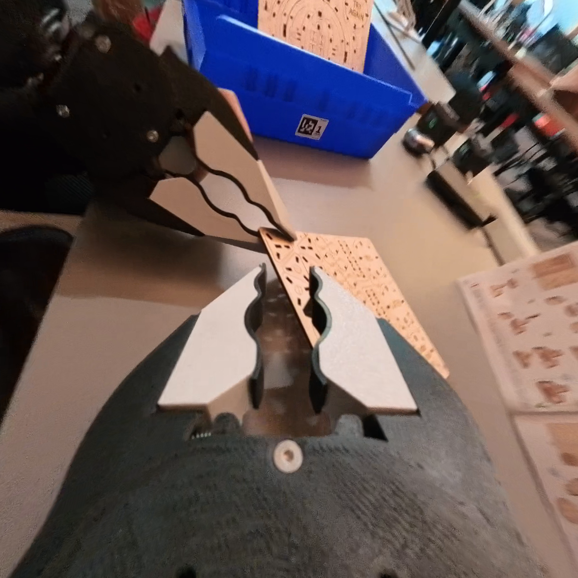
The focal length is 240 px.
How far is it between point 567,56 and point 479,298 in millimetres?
3218

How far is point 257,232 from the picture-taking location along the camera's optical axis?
0.609 feet

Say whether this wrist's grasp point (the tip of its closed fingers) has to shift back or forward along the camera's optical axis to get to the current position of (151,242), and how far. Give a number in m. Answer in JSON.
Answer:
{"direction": "forward", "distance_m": 0.055}

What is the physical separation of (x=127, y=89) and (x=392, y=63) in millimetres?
416

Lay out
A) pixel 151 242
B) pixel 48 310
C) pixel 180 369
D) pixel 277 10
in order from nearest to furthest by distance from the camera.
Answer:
1. pixel 180 369
2. pixel 48 310
3. pixel 151 242
4. pixel 277 10

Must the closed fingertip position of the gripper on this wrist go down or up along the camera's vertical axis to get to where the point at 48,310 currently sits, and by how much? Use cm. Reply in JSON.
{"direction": "down", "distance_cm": 2.8}

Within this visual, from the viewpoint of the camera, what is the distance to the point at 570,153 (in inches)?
53.07

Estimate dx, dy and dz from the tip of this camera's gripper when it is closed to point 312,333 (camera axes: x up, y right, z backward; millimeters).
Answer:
(-44, 16, -7)

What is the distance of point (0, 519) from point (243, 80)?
1.229ft

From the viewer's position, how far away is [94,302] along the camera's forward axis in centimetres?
17.3

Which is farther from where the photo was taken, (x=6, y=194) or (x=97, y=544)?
(x=6, y=194)

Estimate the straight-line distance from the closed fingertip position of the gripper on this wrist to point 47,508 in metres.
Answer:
0.180

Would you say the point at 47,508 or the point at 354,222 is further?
the point at 354,222

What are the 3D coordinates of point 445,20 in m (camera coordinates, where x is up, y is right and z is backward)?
(1.189, 0.691, -1.073)

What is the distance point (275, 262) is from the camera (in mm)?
175

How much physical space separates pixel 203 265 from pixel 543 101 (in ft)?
7.245

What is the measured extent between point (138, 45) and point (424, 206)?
424 millimetres

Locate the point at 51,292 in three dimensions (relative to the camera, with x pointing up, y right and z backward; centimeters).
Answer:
(-0.3, -21.5, -22.0)

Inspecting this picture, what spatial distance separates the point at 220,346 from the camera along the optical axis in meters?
0.080

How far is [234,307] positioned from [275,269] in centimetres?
7.9

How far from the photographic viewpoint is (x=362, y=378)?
70 millimetres

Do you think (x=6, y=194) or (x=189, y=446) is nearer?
(x=189, y=446)

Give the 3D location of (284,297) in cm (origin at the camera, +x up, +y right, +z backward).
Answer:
(-0.8, -0.4, -23.3)

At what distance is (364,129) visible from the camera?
350 mm

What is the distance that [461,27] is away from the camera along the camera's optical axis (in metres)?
2.014

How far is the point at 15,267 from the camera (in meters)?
0.219

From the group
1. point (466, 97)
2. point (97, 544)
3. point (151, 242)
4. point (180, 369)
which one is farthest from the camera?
point (466, 97)
